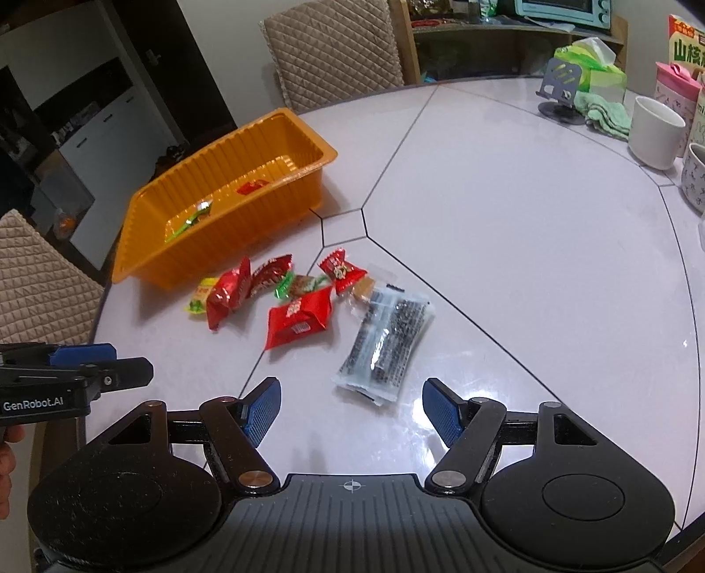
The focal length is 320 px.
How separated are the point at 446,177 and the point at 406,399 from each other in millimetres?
254

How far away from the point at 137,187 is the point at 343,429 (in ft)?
9.08

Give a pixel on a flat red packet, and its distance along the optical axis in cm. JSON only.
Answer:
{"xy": [299, 319], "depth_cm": 24.7}

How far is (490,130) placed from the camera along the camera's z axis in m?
0.39

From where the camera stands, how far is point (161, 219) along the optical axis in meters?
0.43

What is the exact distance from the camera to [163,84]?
2181 millimetres

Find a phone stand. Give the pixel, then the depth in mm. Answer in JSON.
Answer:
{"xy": [558, 95], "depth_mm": 349}

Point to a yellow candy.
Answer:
(199, 299)

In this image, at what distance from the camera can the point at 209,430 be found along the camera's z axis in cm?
7.4

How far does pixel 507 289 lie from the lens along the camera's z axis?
0.25m

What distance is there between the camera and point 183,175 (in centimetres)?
41.9

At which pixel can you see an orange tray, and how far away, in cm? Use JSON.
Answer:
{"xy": [151, 260], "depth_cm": 28.7}

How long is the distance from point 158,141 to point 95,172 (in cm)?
89.7

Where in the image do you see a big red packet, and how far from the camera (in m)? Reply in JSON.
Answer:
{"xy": [226, 293], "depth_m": 0.270}

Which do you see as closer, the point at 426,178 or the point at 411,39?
the point at 426,178

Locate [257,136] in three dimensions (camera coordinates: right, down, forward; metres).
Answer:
(-0.136, -0.246, 0.427)

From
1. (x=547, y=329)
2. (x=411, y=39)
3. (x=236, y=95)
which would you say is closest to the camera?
(x=547, y=329)

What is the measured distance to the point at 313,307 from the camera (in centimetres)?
24.8

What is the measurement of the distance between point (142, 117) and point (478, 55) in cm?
267.7

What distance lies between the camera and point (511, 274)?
0.26 metres

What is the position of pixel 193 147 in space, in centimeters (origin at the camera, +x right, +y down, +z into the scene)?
(-146.7, -146.6, 259.2)

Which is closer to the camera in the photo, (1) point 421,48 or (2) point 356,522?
(2) point 356,522
